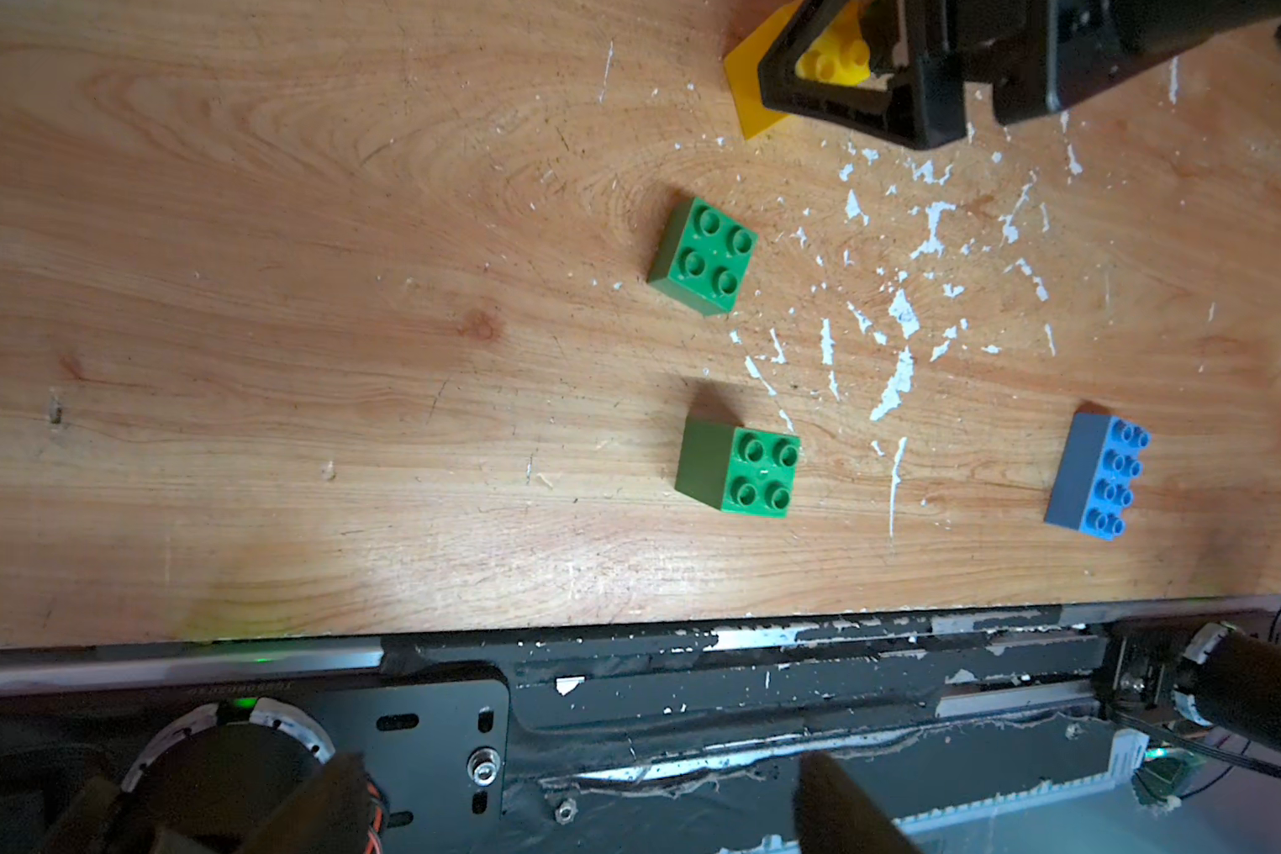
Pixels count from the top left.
Hey, which is nearer the camera, the blue brick at (1092, 492) or the green brick at (705, 251)? -> The green brick.
Estimate the distance that separates the green brick at (705, 251) and the blue brick at (1092, 492). Round it. -> 11 inches.
